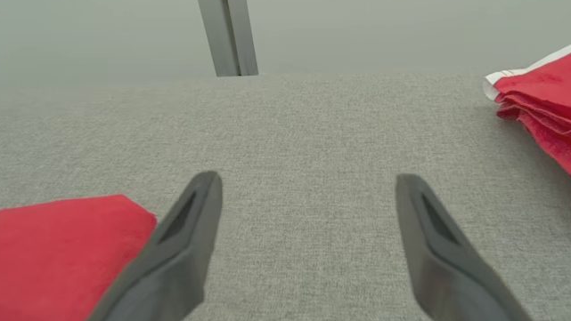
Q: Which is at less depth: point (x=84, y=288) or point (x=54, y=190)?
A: Point (x=84, y=288)
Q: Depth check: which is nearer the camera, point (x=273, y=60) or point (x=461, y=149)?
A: Point (x=461, y=149)
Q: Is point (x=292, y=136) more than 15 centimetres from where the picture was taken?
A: Yes
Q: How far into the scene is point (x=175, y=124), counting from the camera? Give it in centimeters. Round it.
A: Approx. 37 centimetres
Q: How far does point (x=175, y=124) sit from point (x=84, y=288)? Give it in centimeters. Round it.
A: Approx. 19 centimetres
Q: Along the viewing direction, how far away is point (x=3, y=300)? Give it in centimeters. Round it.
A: Approx. 20 centimetres
